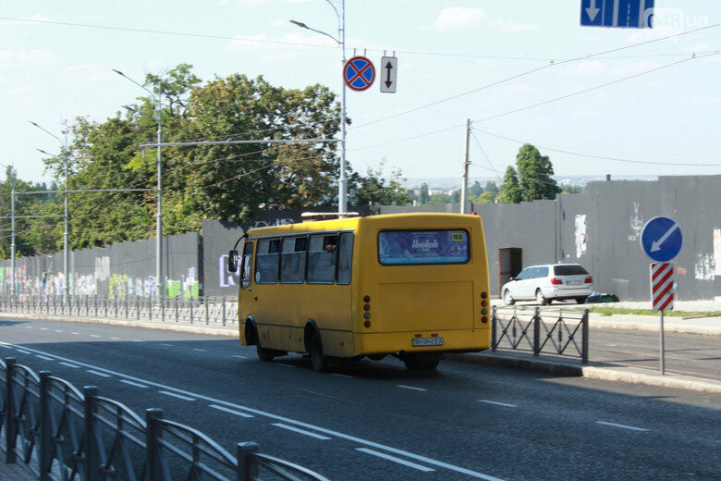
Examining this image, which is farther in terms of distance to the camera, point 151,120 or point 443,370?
point 151,120

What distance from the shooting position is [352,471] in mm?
8156

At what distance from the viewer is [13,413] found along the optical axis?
27.3 ft

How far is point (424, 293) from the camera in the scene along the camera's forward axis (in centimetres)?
1571

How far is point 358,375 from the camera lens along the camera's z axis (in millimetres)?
16781

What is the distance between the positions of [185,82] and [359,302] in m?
59.4

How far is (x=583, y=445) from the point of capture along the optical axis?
9102 millimetres

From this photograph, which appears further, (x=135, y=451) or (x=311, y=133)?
(x=311, y=133)

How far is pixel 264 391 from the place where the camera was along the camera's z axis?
1434 centimetres

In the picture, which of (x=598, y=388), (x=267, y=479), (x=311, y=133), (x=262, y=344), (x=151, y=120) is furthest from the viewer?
(x=151, y=120)

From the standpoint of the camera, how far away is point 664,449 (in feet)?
28.9

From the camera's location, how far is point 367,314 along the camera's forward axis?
1535 cm

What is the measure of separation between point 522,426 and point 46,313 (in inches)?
1855

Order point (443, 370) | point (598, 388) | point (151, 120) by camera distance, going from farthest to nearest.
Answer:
point (151, 120), point (443, 370), point (598, 388)

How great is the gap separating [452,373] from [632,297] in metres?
22.3

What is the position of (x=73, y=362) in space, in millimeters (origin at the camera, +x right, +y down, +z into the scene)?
(-6425, 2721, 20688)

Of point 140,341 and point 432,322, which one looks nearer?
point 432,322

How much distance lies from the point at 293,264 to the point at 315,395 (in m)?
5.11

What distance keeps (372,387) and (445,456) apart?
6115 millimetres

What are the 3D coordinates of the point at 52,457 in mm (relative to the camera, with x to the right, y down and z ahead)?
(-2394, 1683, 7176)

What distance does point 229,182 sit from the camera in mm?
53062

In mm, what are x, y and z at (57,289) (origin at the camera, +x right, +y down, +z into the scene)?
(-25508, 4167, 77875)

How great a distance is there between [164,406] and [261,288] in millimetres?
7522
